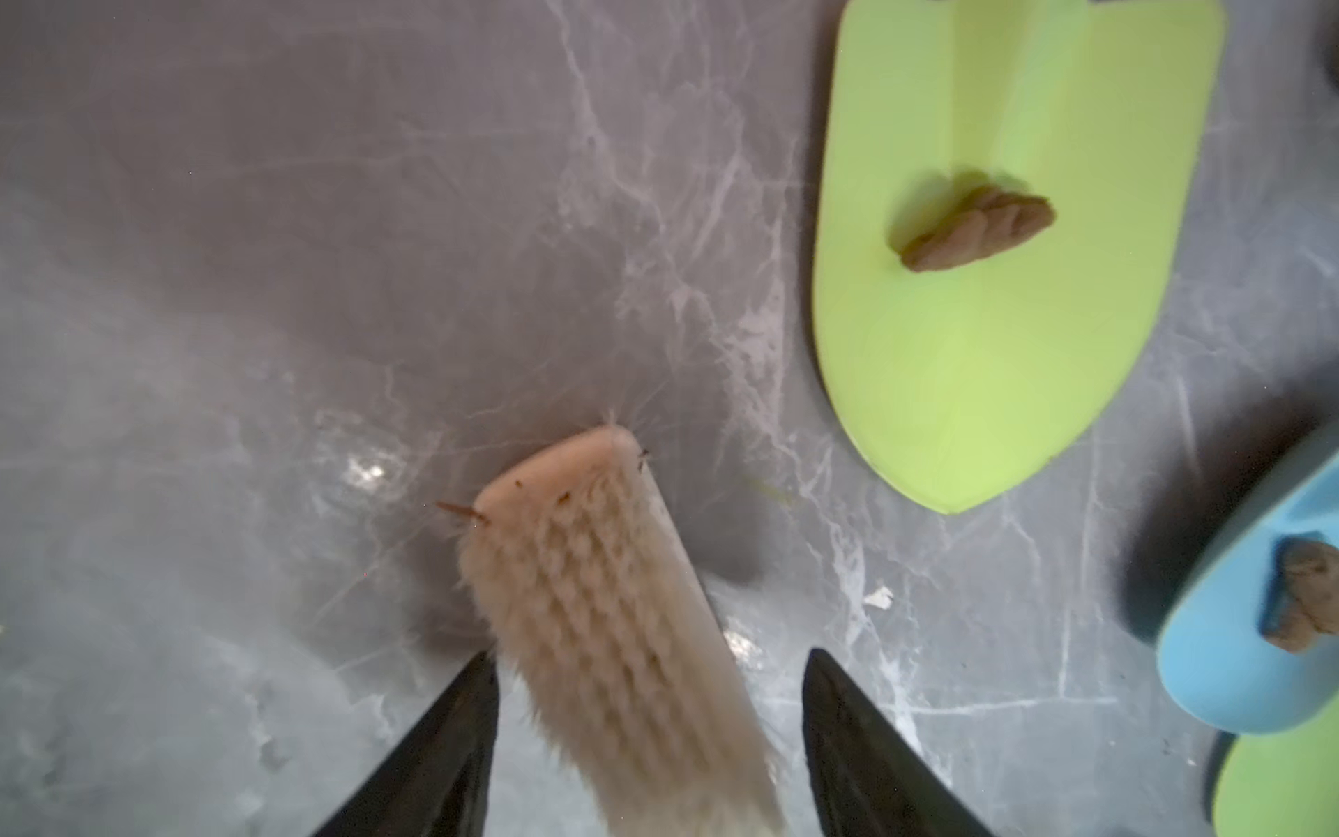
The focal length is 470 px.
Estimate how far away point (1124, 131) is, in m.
0.09
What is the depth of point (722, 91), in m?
0.09
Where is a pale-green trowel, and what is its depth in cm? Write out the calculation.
Location: (1013, 290)
Edges: (816, 227), (1171, 267)
Span in the image = sqrt((1171 - 816)**2 + (267 - 227)**2) = 357 px
Physical span ~ 7.4 cm
Depth = focal length * physical span / span in the image = 470 * 7.4 / 357 = 9.7 cm
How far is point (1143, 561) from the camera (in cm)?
12.8
